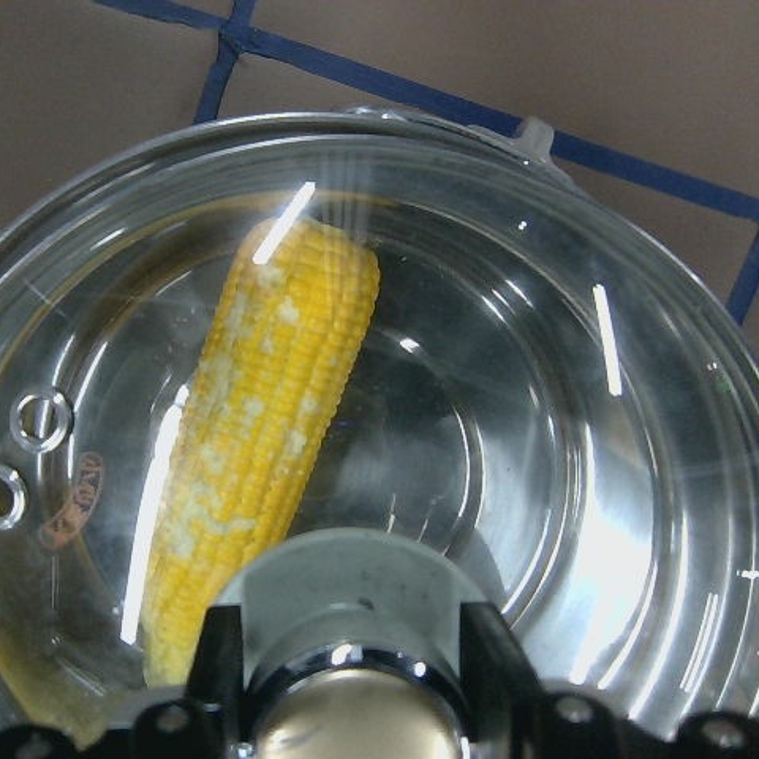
As the camera sees it, how much left or right, up or down, and forward or back does the lid at pixel (557, 418) need to travel to get to the corn at pixel (294, 312)?
[a] left by 0.09 m; down by 0.03 m; back by 0.03 m
[b] left by 0.09 m; up by 0.03 m; back by 0.03 m
[c] right by 0.09 m; up by 0.03 m; back by 0.03 m
[d] right by 0.09 m; down by 0.03 m; back by 0.03 m
[b] left by 0.09 m; up by 0.03 m; back by 0.03 m
For grasp planning: is the width of the corn less than 0.08 m?
[a] No
[b] Yes
[b] Yes
